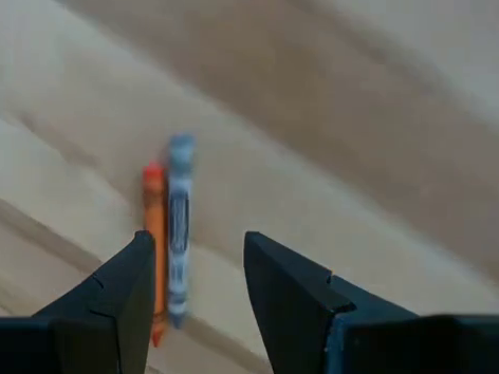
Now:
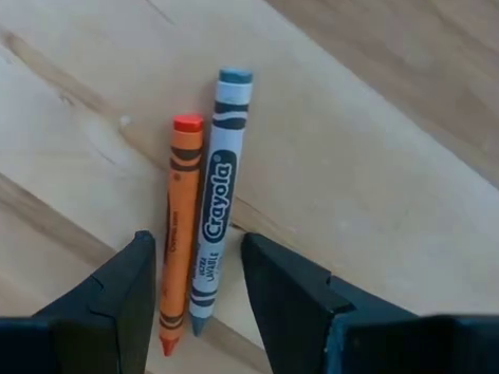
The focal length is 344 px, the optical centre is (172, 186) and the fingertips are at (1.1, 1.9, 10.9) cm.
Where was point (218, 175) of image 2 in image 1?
[176, 208]
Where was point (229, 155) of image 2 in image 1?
[183, 194]
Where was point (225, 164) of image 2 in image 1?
[181, 200]
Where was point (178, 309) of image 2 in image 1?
[158, 306]
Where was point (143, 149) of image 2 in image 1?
[123, 191]
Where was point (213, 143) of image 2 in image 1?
[170, 186]
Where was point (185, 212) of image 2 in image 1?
[154, 234]
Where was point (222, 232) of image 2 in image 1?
[184, 248]
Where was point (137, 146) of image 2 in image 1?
[119, 189]
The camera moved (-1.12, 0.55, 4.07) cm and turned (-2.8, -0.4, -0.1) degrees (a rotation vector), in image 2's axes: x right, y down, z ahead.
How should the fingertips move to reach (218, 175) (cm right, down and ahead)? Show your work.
Same point in image 1: (176, 208)
Lens distortion: small
With the camera's turn undone = (176, 208) rotated by (2.8, 0.4, 0.1) degrees = (178, 191)
Disparity in x = 178 - 218 = -40 px
Pixels from centre = 178 - 172 = 6 px
Depth = (focal length * move right - pixels from centre * move ahead) / disparity = (344 * (-1.12) - 6 * 4.07) / (-40) = (-385.28 - 24.42) / (-40) = -409.7 / (-40) = 10.2 cm
Right of the camera = (x - centre x) * depth / focal length = (218 - 172) * 10.2 / 344 = 1.4 cm
Down from the camera = (y - centre y) * depth / focal length = (175 - 186) * 10.2 / 344 = -0.3 cm
From the fingertips = (right, down, depth) - fingertips = (1.4, -0.3, 10.2) - (1.1, 1.9, 10.9) = (0.3, -2.2, -0.7) cm
Would the fingertips close on that exact spot? no
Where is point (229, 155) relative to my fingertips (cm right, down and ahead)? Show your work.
Same point in image 1: (183, 194)
Lens distortion: small
With the camera's turn undone = (183, 194) rotated by (2.8, 0.4, 0.1) degrees = (185, 177)
Disparity in x = 185 - 229 = -44 px
Pixels from centre = 185 - 172 = 13 px
Depth = (focal length * move right - pixels from centre * move ahead) / disparity = (344 * (-1.12) - 13 * 4.07) / (-44) = (-385.28 - 52.91) / (-44) = -438.19 / (-44) = 10.0 cm
Right of the camera = (x - centre x) * depth / focal length = (229 - 172) * 10.0 / 344 = 1.7 cm
Down from the camera = (y - centre y) * depth / focal length = (155 - 186) * 10.0 / 344 = -0.9 cm
From the fingertips = (right, down, depth) - fingertips = (1.7, -0.9, 10.0) - (1.1, 1.9, 10.9) = (0.6, -2.8, -0.9) cm
Would the fingertips close on that exact spot? no
